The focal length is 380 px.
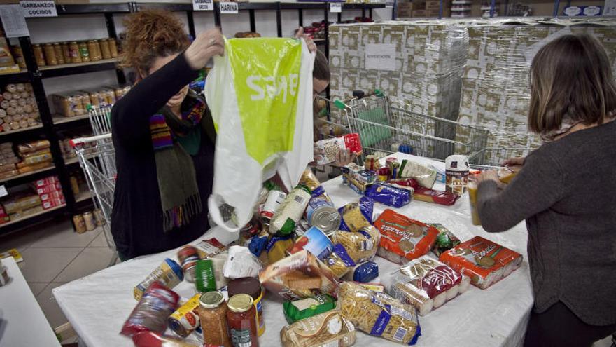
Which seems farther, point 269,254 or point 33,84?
point 33,84

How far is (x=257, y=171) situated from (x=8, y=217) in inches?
139

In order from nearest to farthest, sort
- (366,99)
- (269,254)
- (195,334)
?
(195,334), (269,254), (366,99)

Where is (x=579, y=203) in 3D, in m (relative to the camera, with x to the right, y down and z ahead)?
(0.75, 0.08, 1.04)

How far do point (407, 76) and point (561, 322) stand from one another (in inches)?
110

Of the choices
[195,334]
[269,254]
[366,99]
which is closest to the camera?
[195,334]

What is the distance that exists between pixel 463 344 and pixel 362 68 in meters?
3.23

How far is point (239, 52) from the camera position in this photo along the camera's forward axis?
116 cm

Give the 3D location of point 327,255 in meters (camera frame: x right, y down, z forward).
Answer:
(0.06, 0.26, 1.21)

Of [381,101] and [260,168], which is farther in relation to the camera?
[381,101]

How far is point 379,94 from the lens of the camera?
3.33 m

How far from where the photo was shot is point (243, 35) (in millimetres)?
4707

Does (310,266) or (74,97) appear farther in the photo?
(74,97)

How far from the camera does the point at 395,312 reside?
104cm

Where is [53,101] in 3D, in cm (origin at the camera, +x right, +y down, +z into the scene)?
(-266, -75, 395)

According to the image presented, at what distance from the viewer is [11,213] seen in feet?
11.7

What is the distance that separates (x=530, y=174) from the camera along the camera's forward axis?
1.04 meters

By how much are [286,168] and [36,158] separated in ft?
10.9

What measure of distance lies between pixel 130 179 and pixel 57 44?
114 inches

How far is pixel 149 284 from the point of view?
4.02ft

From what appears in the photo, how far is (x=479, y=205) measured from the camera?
3.94 feet

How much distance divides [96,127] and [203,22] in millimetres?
2593

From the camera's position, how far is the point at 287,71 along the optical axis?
1.28m
